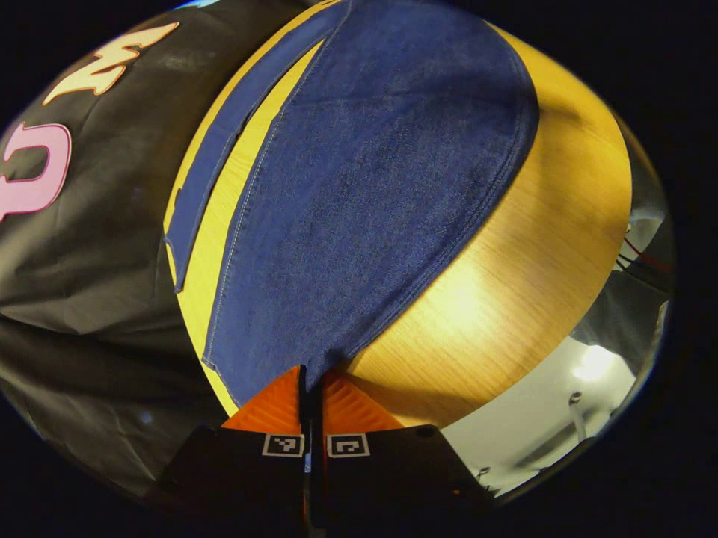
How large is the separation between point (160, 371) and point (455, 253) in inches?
29.77

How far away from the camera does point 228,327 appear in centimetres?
20.9

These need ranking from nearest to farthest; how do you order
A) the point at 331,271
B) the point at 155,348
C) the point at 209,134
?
1. the point at 331,271
2. the point at 209,134
3. the point at 155,348

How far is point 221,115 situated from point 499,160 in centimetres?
46.0

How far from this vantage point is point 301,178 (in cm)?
16.0

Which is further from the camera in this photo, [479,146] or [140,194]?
[140,194]

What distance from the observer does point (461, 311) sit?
9.8cm

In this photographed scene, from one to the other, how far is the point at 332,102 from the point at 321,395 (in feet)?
0.73

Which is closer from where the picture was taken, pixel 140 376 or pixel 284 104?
pixel 284 104

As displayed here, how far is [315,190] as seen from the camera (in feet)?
0.50

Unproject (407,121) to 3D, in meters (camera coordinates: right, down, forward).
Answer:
(0.033, -0.095, 0.111)

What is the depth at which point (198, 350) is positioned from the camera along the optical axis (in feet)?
0.91

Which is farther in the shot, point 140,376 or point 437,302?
point 140,376

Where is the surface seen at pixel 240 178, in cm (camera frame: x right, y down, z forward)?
(-12.7, -11.6, 22.4)

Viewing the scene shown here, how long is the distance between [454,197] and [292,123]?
0.537 feet

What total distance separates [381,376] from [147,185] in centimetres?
75.5

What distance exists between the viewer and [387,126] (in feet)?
0.39

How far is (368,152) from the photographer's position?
12.8 cm

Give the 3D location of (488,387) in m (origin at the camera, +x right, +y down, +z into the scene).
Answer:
(0.061, 0.058, 0.084)

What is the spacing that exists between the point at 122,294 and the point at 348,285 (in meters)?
0.81

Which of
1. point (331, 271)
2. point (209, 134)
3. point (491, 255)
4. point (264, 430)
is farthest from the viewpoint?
point (209, 134)

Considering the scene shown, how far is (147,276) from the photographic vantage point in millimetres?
555

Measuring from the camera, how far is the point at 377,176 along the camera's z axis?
12.5 centimetres
